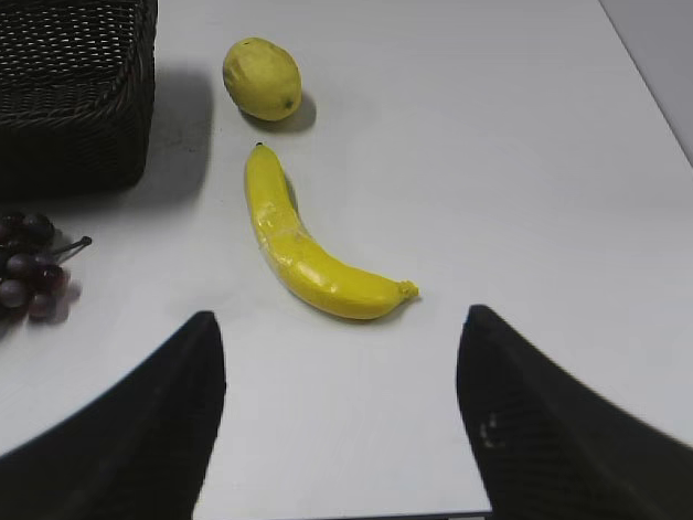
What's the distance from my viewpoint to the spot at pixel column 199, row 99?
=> 49.6 centimeters.
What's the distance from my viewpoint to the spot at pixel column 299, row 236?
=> 37.0 centimeters.
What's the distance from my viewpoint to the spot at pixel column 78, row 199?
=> 43.2 centimeters.
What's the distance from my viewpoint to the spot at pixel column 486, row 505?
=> 29.9 centimeters.
